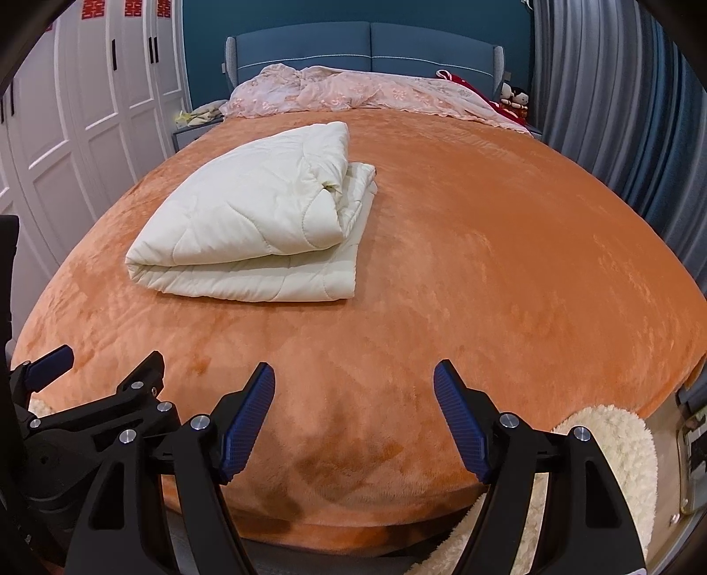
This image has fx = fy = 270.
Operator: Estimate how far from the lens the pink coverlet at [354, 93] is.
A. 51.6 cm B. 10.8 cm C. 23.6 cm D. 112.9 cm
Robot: D
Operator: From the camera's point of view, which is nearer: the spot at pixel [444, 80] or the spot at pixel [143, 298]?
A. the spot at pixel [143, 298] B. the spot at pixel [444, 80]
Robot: A
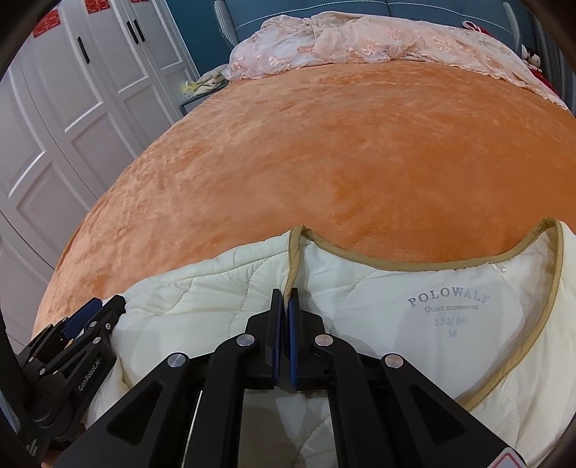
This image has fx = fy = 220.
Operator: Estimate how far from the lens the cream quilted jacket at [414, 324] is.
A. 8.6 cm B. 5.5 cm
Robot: A
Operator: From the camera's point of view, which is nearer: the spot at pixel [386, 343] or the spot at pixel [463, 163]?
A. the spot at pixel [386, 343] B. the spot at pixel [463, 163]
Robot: A
